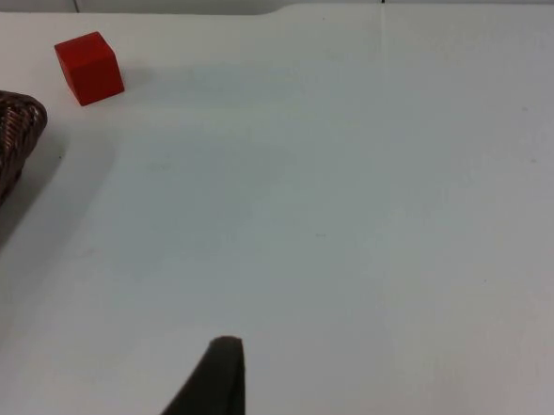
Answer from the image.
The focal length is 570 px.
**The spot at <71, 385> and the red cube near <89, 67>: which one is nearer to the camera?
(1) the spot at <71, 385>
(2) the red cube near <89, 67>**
(1) the spot at <71, 385>

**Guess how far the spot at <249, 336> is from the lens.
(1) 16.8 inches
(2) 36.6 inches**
(1) 16.8 inches

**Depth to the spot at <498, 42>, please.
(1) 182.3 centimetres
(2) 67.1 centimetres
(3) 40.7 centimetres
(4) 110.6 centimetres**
(2) 67.1 centimetres

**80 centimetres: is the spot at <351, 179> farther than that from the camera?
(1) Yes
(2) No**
(2) No

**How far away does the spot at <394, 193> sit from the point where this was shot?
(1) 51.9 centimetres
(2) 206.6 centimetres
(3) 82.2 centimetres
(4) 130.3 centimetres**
(1) 51.9 centimetres

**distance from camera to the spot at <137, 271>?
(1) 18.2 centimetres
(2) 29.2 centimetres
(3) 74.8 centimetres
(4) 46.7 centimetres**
(4) 46.7 centimetres

